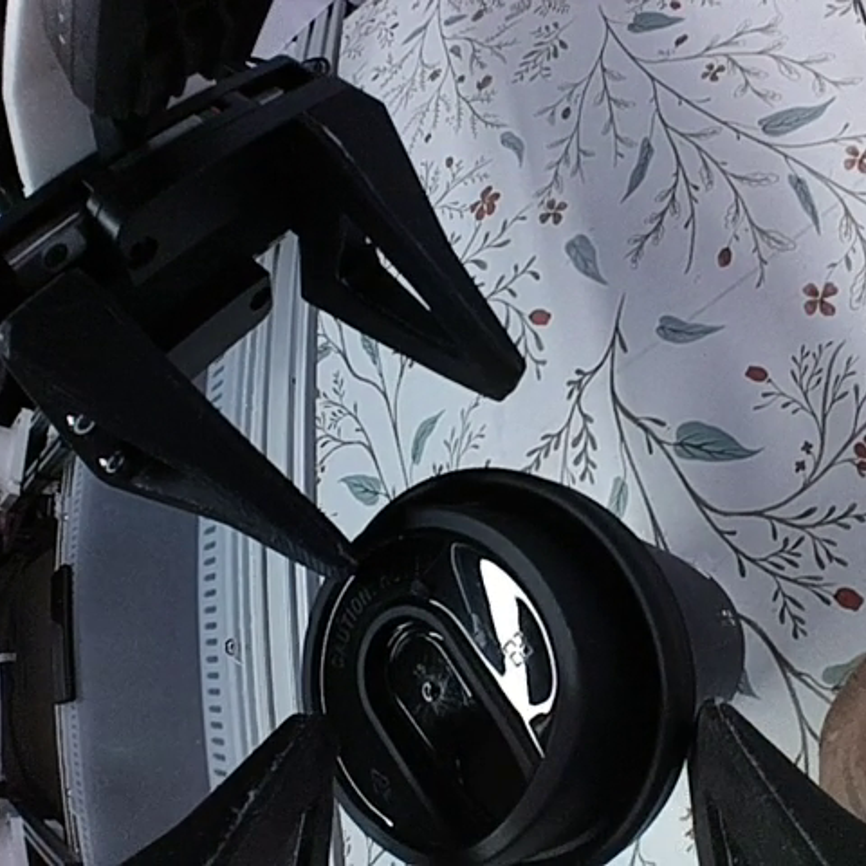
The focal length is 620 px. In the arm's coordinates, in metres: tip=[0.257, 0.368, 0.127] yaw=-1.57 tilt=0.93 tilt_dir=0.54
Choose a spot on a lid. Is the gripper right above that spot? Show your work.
Lid: pixel (498, 695)
Going straight down, the gripper lands at: (523, 739)
Gap right in the image: about -0.005 m
Gap up in the image: about 0.007 m
Image right, in the arm's axes = (cos(yaw), sin(yaw)) = (cos(-1.57), sin(-1.57)) = (0.001, -1.000)
Image up, in the arm's axes = (-sin(yaw), cos(yaw)) = (1.000, 0.001)
Move = gap right * image right + gap up * image up = -0.005 * (0.001, -1.000) + 0.007 * (1.000, 0.001) = (0.007, 0.005) m
Target = tip + move = (0.257, 0.368) + (0.007, 0.005) = (0.264, 0.373) m
Length of the move = sqrt(0.007^2 + 0.005^2) = 0.009 m
Lined up (within 0.02 m)? 0.009 < 0.02, so yes
